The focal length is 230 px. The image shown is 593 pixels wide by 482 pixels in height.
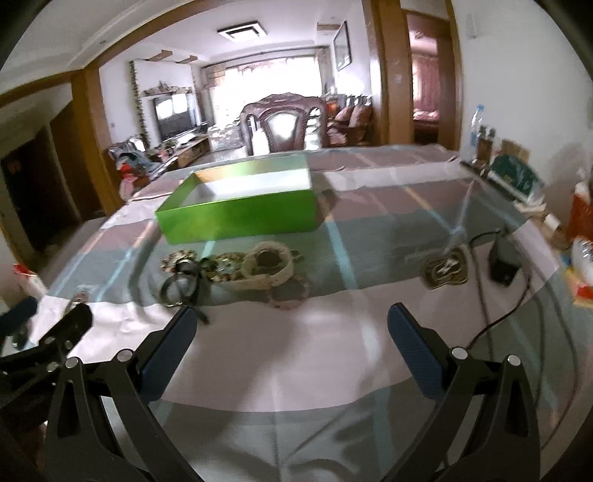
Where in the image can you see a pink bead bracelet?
(289, 295)

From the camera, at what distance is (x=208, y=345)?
0.220 m

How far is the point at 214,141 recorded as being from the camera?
452.6 cm

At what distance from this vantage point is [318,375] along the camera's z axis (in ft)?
0.610

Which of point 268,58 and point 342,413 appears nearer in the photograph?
point 342,413

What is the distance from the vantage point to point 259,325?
0.239 meters

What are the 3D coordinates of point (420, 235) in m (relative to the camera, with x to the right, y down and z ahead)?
(0.206, -0.008, 0.331)

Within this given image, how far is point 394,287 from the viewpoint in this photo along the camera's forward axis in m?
0.260

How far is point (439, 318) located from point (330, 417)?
16.0 centimetres

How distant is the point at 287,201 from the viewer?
34.0cm

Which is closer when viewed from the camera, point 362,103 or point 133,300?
point 133,300

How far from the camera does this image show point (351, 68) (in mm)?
2892

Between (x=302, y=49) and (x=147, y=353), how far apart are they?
6.416m

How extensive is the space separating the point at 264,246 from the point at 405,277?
18.9 cm

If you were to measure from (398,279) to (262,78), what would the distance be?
20.290ft

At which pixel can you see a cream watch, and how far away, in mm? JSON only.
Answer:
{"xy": [267, 269], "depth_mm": 294}

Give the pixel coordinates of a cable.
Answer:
[510,310]

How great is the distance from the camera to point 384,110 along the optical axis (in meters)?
1.867

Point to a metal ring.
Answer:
(182, 282)

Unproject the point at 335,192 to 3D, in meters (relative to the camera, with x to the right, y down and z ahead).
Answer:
(0.091, -0.104, 0.479)

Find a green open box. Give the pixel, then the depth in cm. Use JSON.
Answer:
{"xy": [237, 219], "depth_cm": 35.8}

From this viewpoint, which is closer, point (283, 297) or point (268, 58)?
point (283, 297)
